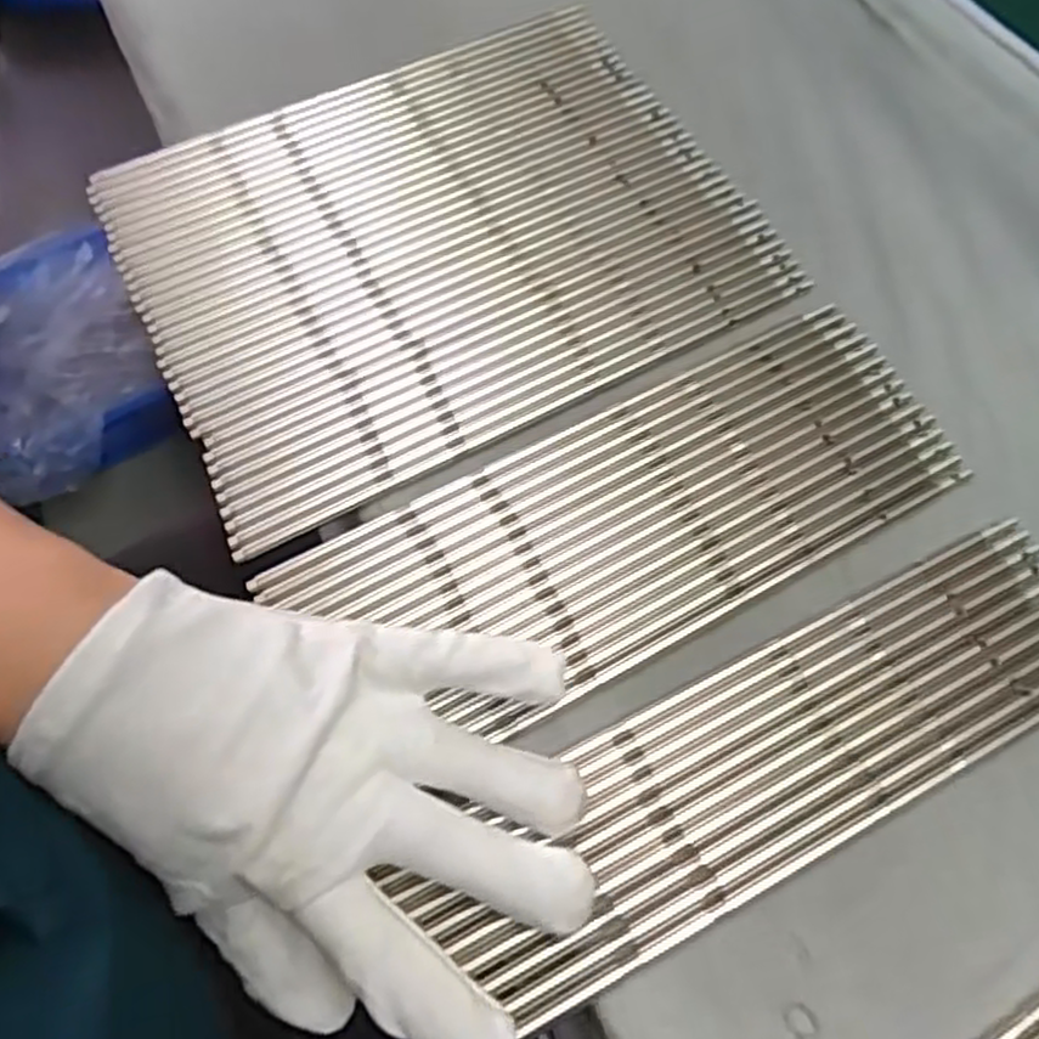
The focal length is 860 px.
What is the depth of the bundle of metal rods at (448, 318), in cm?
37.5
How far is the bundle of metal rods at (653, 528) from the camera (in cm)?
31.6
